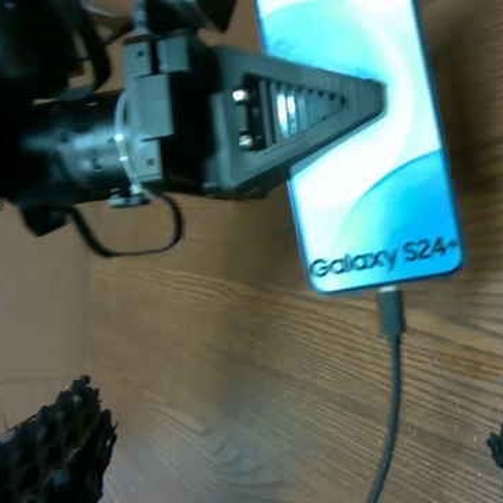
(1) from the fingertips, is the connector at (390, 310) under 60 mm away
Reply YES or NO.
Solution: NO
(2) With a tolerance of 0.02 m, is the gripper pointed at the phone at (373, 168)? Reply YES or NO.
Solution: NO
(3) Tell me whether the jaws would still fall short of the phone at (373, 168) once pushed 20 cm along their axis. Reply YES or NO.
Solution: NO
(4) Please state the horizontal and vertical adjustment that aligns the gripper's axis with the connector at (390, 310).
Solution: 36 mm to the right, then 45 mm down
